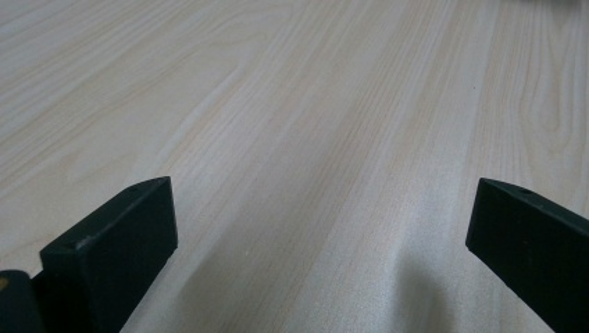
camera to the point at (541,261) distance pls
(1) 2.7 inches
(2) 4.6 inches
(1)
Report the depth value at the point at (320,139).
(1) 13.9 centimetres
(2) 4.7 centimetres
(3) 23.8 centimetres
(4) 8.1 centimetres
(1)
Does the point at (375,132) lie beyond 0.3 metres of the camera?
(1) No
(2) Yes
(1)
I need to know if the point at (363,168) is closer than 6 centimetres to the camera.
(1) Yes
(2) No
(2)
